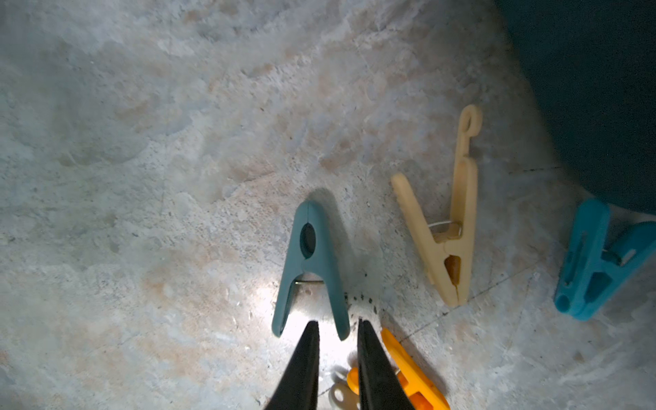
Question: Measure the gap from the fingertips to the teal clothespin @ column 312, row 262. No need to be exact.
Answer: 3cm

